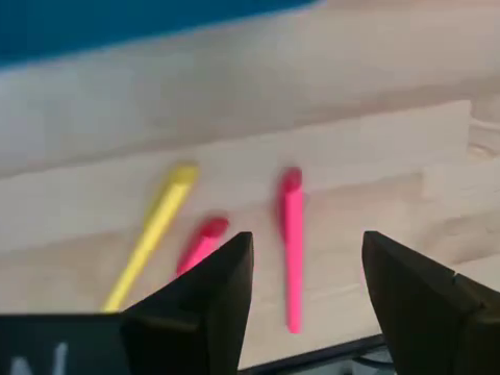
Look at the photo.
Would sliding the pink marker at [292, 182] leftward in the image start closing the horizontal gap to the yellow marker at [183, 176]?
yes

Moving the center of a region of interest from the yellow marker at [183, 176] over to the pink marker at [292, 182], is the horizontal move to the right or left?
right

